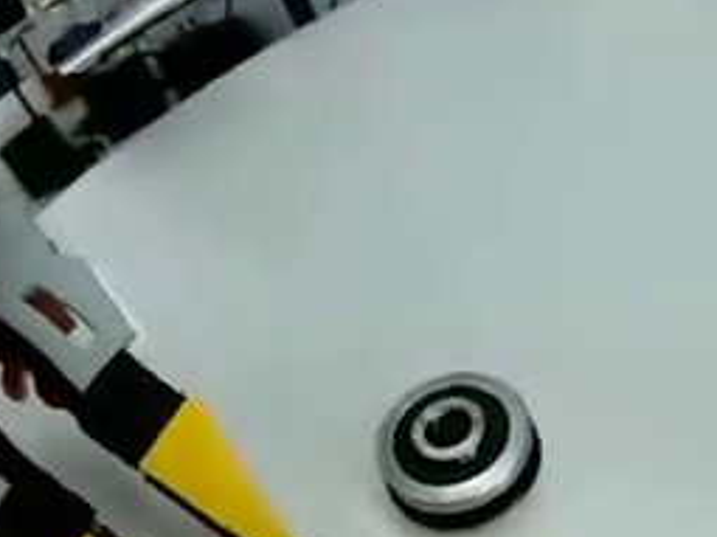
The small round metal wheel at (x=456, y=442) is approximately forty-two millimetres in width.
In camera coordinates, the small round metal wheel at (x=456, y=442) has a depth of one hundred fifty-three millimetres.
